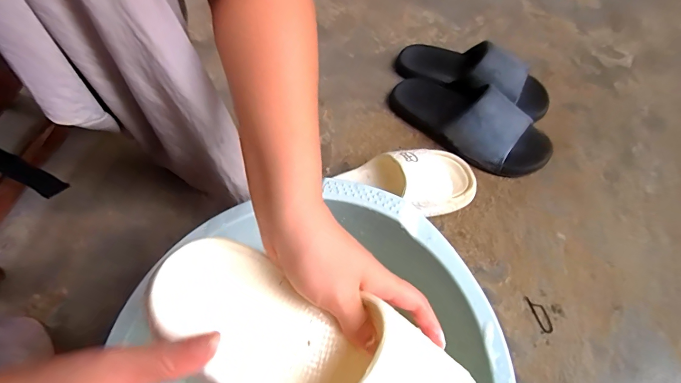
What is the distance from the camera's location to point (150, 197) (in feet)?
1.95

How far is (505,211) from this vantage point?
53.2 cm

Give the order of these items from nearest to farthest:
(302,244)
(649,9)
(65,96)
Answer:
(302,244) → (65,96) → (649,9)

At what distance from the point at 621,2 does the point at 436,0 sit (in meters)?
0.36

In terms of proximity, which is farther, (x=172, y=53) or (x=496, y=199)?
(x=496, y=199)

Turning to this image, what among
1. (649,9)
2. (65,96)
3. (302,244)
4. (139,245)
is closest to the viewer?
(302,244)

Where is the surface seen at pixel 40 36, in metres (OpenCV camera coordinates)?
(-0.194, -0.100, 0.236)

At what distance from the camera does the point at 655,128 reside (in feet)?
1.92

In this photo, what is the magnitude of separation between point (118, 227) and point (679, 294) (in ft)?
2.54

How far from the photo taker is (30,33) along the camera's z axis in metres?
0.23

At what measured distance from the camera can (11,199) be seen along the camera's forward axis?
537 mm

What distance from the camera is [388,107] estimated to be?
25.05 inches

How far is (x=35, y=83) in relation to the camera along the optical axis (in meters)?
0.25

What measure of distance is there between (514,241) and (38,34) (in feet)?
1.79

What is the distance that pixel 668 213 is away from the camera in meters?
0.52

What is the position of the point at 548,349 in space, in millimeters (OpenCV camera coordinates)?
(251, 190, 440)

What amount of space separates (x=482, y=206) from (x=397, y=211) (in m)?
0.23

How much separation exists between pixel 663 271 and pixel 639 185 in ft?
0.44

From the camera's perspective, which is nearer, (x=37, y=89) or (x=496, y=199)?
(x=37, y=89)

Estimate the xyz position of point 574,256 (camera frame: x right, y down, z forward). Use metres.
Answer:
(0.314, 0.088, 0.490)

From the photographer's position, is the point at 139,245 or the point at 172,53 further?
the point at 139,245

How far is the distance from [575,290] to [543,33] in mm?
499

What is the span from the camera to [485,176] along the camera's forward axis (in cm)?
56.2
